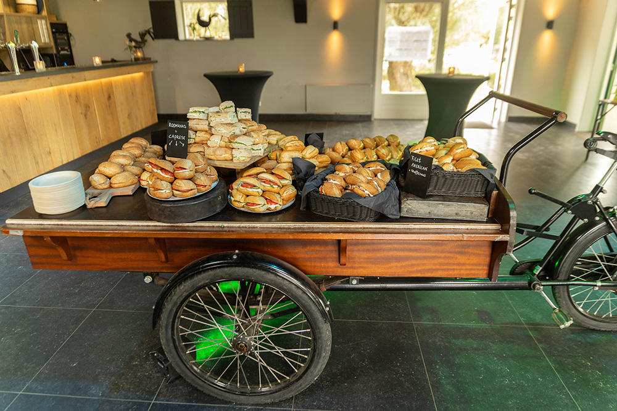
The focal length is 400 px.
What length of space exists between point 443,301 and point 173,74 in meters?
7.38

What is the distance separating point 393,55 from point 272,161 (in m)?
6.64

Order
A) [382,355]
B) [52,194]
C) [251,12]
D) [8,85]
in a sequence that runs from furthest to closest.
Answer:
[251,12]
[8,85]
[382,355]
[52,194]

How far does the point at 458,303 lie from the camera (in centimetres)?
233

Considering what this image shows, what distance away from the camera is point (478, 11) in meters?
7.55

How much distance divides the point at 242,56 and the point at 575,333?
7.30 metres

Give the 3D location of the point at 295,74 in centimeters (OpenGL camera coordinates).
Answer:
(-26, 261, -792)

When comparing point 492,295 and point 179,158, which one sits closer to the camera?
point 179,158

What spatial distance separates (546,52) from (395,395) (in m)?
7.75

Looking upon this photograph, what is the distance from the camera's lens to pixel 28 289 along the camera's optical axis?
98.4 inches

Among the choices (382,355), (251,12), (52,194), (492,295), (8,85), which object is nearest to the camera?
(52,194)

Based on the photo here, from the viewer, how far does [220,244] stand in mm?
1659

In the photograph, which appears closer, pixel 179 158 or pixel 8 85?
pixel 179 158

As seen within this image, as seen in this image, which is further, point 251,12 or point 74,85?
point 251,12

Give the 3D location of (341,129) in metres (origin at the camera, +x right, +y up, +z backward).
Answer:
(0.60, 1.40, -7.27)

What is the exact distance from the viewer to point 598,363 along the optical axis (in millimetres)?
1856

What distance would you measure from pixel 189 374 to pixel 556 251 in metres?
1.71

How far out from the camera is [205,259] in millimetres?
1515

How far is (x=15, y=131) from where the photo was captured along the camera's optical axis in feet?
13.0

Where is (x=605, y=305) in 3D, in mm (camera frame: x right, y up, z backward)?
(1688, -568, -2254)

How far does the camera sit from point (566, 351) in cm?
194

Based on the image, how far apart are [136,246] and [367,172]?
1022mm

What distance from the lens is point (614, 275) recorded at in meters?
1.88
